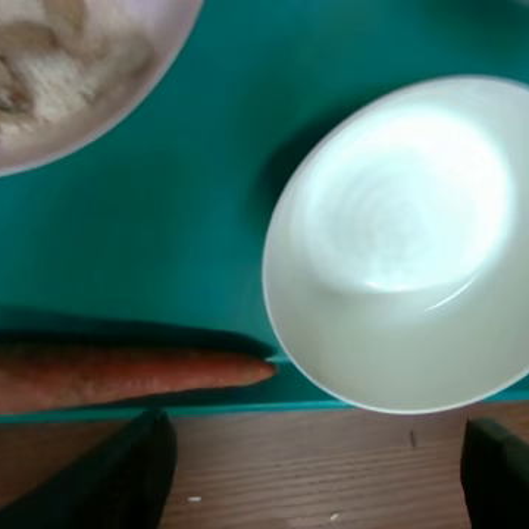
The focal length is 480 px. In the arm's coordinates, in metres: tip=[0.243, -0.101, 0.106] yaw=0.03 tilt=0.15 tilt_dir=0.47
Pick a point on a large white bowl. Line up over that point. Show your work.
Large white bowl: pixel (438, 254)
Going straight down, the gripper lands at: (288, 282)
Offset right in the image: about 0.066 m
Offset up in the image: about -0.005 m (measured parallel to the ground, though from here the point appears above the landing spot)
Image right, in the arm's axes = (cos(yaw), sin(yaw)) = (cos(0.03), sin(0.03)) = (1.000, 0.030)
Image up, in the arm's axes = (-sin(yaw), cos(yaw)) = (-0.030, 1.000)
Move = offset right * image right + offset up * image up = 0.066 * (1.000, 0.030) + (-0.005) * (-0.030, 1.000) = (0.066, -0.003) m
New position = tip + move = (0.243, -0.101) + (0.066, -0.003) = (0.309, -0.104) m
Length of the move = sqrt(0.066^2 + (-0.003)^2) = 0.066 m
Lined up already (within 0.02 m)? 0.066 >= 0.02, so no
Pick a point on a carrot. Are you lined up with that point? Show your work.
Carrot: pixel (19, 376)
Going straight down, the gripper lands at: (288, 282)
Offset right in the image: about -0.101 m
Offset up in the image: about -0.040 m
Image right, in the arm's axes = (cos(yaw), sin(yaw)) = (cos(0.03), sin(0.03)) = (1.000, 0.030)
Image up, in the arm's axes = (-sin(yaw), cos(yaw)) = (-0.030, 1.000)
Move = offset right * image right + offset up * image up = -0.101 * (1.000, 0.030) + (-0.040) * (-0.030, 1.000) = (-0.100, -0.043) m
New position = tip + move = (0.243, -0.101) + (-0.100, -0.043) = (0.143, -0.144) m
Length of the move = sqrt((-0.100)^2 + (-0.043)^2) = 0.109 m
Lined up (within 0.02 m)? 0.109 >= 0.02, so no
